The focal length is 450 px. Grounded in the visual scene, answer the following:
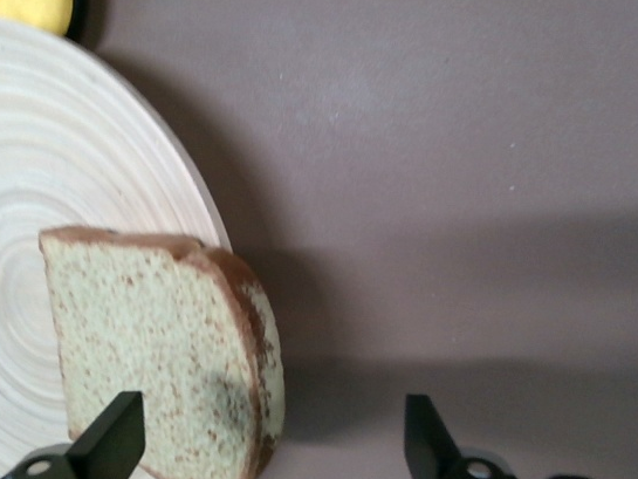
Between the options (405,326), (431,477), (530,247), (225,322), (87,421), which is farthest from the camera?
(87,421)

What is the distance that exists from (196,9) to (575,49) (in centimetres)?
16.7

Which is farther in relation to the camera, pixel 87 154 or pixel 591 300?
pixel 87 154

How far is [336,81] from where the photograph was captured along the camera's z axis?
0.657 ft

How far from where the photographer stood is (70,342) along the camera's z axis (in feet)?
0.750

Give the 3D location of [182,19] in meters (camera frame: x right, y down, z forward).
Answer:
(-0.067, -0.108, 0.219)

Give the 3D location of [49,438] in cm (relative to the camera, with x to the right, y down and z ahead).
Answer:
(-16.6, 12.3, 27.3)

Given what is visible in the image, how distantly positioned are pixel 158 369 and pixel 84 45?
0.177 m

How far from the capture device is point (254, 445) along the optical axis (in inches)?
6.53

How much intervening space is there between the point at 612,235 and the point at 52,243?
0.824 ft

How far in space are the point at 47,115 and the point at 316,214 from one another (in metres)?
0.143

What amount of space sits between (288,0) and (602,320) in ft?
0.620

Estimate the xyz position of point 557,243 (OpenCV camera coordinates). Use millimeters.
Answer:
(95, 1, 182)

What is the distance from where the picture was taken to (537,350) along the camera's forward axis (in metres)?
0.191

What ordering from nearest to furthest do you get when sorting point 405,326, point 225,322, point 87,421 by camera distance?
point 225,322 → point 405,326 → point 87,421

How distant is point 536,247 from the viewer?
185mm

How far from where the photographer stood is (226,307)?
0.538ft

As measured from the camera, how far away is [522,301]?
190 millimetres

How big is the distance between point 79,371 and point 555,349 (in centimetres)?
22.6

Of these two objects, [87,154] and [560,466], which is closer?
[560,466]

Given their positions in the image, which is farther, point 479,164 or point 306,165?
point 306,165

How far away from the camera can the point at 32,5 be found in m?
0.214

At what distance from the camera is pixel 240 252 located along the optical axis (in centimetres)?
22.8
